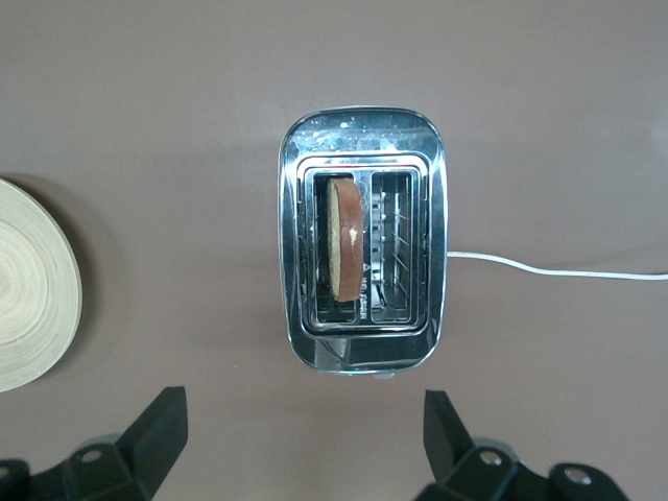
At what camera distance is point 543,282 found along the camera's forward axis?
563 millimetres

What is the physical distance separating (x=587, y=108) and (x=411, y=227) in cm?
34.0

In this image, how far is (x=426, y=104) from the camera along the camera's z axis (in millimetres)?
527

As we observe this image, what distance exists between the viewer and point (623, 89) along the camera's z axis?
0.52 meters

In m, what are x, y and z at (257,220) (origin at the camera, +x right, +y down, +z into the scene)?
(-0.108, -0.043, 0.550)

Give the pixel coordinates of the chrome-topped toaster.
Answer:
(363, 240)

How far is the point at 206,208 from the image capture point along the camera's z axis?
0.55m

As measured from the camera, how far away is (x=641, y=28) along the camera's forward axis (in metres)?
0.51

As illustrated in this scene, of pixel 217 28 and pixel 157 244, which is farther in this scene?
pixel 157 244

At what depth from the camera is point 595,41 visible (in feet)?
1.69

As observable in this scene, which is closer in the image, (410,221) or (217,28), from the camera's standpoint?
(410,221)

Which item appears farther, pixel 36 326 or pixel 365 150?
pixel 36 326

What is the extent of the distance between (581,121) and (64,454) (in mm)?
879

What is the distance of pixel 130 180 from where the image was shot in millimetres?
542

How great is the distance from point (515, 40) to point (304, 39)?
27.1cm

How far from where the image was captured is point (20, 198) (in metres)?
0.51

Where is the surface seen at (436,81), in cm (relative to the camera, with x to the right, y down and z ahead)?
(13.0, -22.1, 52.3)

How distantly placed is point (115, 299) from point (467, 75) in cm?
56.8
